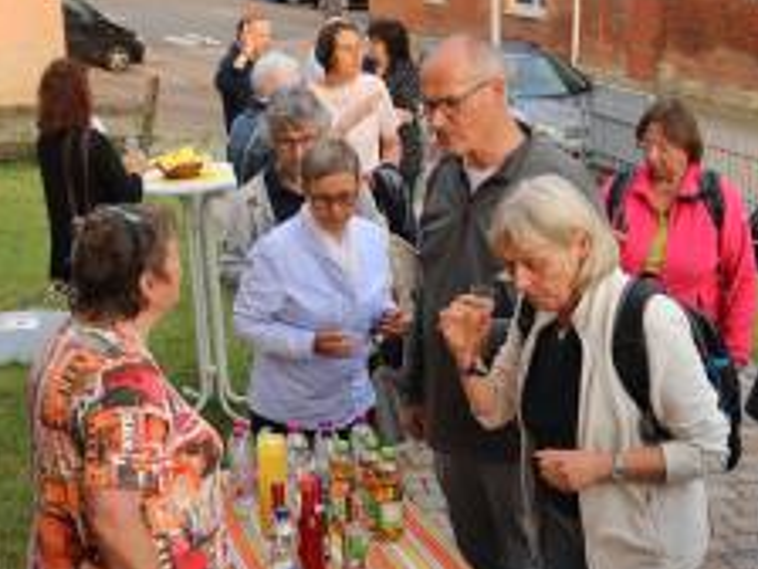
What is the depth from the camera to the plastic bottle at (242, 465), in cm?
517.2
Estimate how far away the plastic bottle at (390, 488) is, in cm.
462.1
